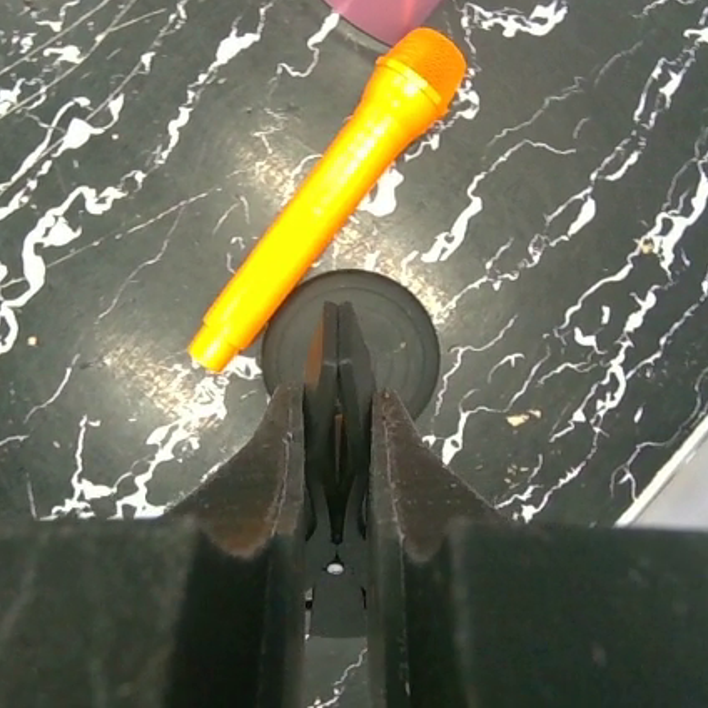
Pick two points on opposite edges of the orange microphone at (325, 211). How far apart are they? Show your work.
Actual span: about 22.9 cm
Opposite edges: (218, 370), (444, 37)
Apparent span = sqrt((444 - 218)^2 + (370 - 37)^2) = 402 px
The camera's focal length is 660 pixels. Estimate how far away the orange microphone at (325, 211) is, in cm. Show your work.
Depth = focal length * actual span / apparent span = 660 * 22.9 / 402 = 37.6 cm
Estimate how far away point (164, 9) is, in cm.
39.6
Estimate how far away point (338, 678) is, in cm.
42.6
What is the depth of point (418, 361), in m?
0.406
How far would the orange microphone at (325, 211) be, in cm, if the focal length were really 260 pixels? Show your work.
Depth = focal length * actual span / apparent span = 260 * 22.9 / 402 = 14.8 cm
